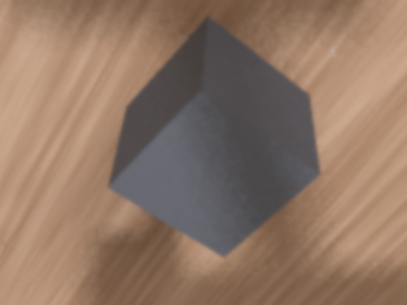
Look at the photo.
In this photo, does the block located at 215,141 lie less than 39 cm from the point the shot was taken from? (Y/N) Y.
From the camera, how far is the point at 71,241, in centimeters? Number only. 23.4
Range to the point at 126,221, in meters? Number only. 0.228
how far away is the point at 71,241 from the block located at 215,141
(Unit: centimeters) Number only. 8.7
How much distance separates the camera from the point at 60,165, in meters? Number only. 0.216
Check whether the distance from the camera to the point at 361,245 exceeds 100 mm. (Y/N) Y.
